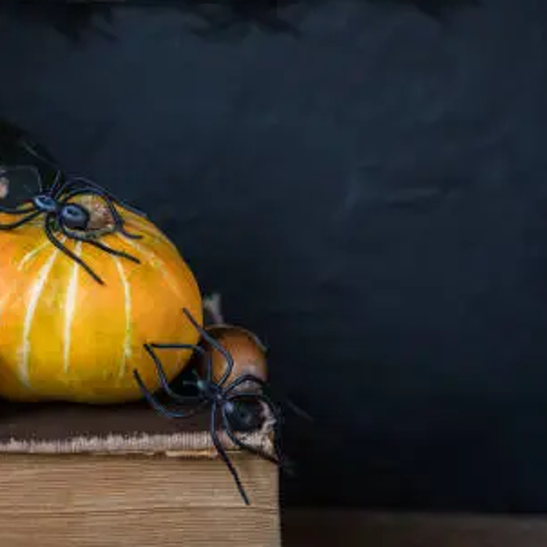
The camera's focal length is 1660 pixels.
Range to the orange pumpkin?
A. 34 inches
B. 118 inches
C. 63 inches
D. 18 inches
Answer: D
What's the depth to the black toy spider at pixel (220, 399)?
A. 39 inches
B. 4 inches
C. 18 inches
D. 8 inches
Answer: C
